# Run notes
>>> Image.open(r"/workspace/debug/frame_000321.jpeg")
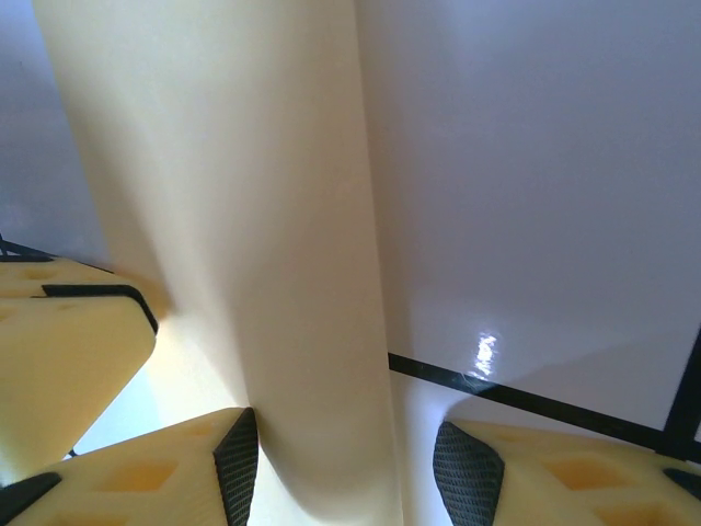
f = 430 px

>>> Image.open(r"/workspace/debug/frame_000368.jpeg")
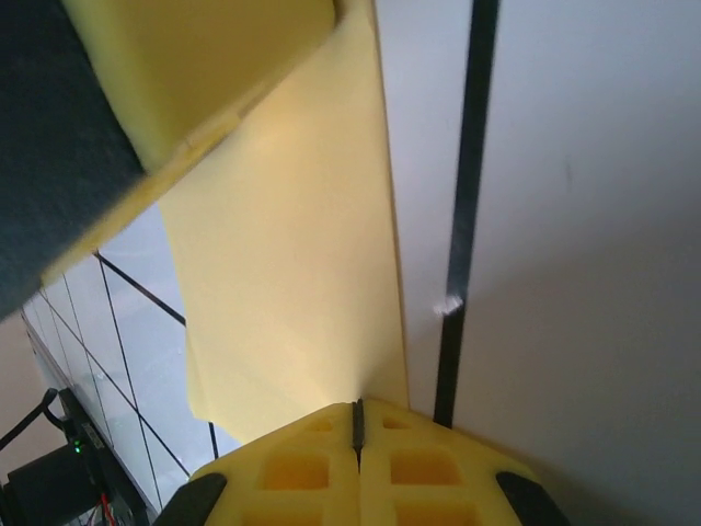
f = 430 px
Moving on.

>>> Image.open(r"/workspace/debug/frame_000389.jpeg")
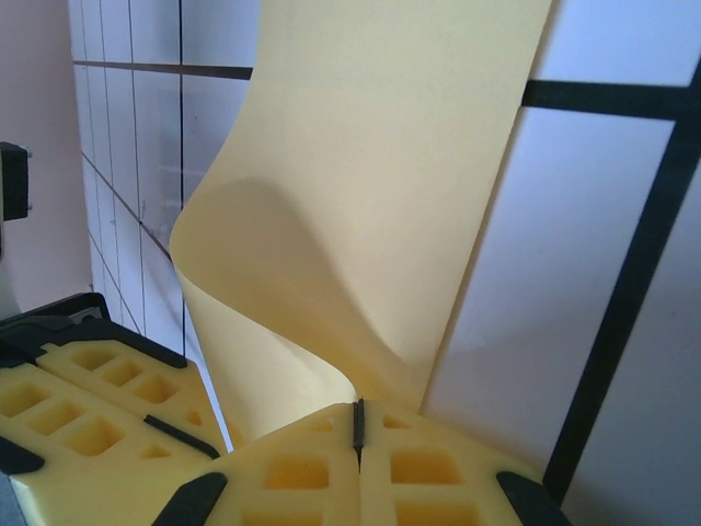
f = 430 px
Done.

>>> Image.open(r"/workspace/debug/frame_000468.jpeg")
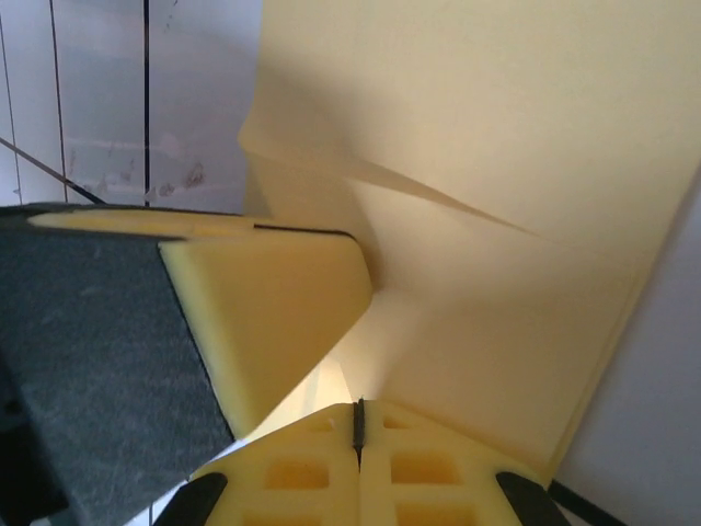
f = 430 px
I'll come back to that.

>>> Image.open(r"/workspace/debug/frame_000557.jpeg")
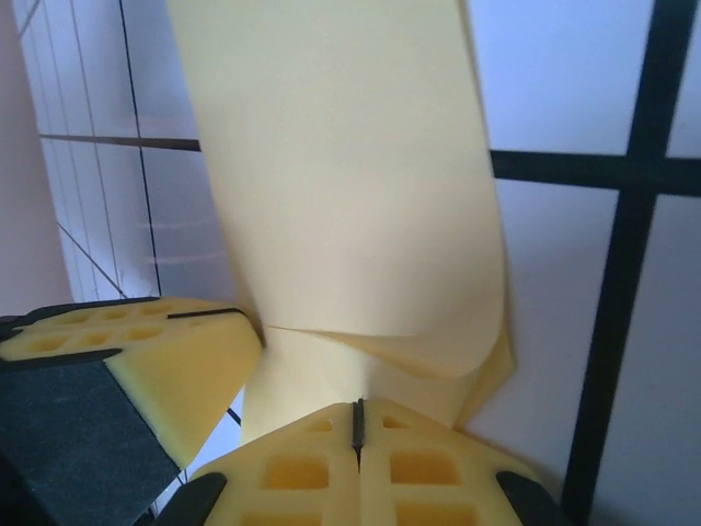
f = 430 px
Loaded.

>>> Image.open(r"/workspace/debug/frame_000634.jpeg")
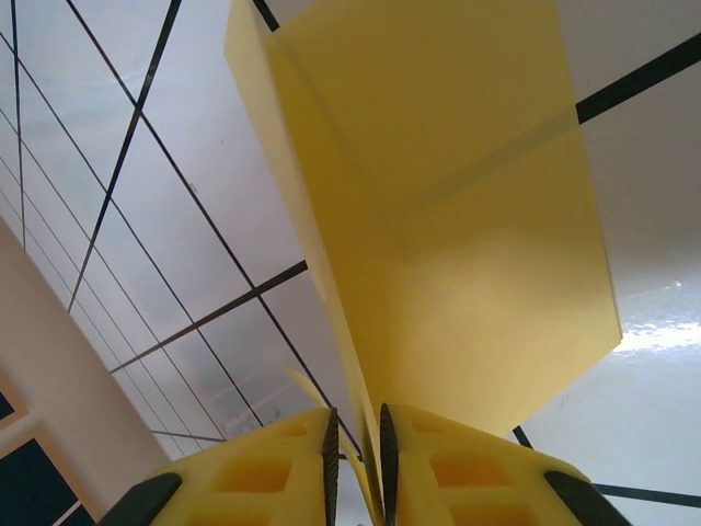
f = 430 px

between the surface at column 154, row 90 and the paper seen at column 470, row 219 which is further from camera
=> surface at column 154, row 90
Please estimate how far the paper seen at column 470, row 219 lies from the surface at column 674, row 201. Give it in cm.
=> 4.3
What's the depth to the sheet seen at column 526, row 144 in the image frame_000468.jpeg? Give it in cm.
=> 7.2
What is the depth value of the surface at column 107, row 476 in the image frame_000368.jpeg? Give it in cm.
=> 37.0
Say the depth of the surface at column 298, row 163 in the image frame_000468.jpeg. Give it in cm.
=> 10.9
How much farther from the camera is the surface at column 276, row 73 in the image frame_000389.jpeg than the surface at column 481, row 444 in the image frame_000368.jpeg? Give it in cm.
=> 5.3
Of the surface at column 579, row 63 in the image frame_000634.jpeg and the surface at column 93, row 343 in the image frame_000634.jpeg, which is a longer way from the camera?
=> surface at column 93, row 343 in the image frame_000634.jpeg
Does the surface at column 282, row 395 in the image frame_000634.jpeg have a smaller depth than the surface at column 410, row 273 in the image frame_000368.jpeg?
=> No.
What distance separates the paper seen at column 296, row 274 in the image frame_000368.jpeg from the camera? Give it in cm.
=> 10.0
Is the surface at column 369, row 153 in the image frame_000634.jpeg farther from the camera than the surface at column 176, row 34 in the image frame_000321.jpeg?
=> Yes.
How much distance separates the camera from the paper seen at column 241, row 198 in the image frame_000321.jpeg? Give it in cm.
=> 8.0
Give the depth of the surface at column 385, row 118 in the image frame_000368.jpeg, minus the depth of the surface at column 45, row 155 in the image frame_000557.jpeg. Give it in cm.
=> -41.9
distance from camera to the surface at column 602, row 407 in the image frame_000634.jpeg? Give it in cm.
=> 11.4
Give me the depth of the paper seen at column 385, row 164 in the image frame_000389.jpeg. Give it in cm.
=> 9.5
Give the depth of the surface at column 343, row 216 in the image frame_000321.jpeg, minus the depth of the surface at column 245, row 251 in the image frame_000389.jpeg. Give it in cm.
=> -6.7
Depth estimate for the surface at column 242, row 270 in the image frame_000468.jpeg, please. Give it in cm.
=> 7.1
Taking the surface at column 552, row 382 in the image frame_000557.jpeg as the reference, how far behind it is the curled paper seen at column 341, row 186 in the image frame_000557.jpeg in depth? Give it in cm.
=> 2.9
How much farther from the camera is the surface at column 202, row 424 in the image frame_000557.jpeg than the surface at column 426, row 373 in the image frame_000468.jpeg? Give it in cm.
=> 2.2
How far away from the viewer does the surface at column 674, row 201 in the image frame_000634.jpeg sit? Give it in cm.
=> 8.2
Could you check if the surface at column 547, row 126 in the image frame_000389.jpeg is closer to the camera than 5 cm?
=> No.
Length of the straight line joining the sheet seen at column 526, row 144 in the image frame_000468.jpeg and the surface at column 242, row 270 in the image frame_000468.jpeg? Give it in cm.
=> 5.1
